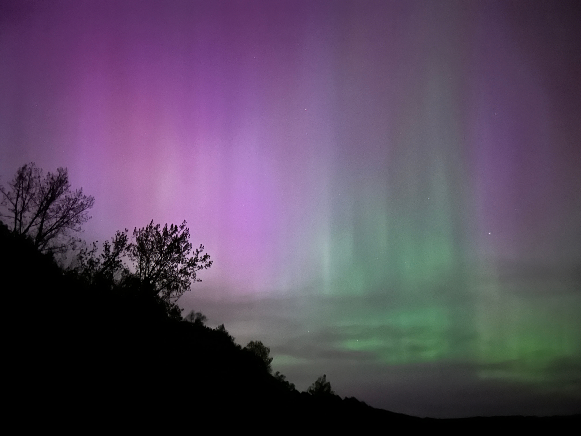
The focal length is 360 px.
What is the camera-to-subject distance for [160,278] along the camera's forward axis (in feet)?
135

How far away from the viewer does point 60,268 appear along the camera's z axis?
103ft

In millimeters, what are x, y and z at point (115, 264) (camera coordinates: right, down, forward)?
(-18870, 4976, 38312)

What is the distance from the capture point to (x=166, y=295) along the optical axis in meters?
41.2

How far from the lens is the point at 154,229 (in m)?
42.0

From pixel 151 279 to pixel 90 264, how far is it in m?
6.72

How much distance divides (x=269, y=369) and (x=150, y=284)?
98.2ft

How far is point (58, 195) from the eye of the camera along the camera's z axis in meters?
39.0

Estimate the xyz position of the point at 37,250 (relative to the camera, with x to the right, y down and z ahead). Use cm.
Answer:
(-2084, 267, 2934)

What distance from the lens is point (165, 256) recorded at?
4172 cm

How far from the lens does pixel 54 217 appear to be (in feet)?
127

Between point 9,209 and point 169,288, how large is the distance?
1768 cm

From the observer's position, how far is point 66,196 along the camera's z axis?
3941 cm

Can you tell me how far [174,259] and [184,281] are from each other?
2896mm

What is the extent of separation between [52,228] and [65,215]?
1.94 meters

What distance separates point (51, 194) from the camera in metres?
38.7

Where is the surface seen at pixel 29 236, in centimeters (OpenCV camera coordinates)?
(-2621, 181, 3569)

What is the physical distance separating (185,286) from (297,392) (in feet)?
58.1
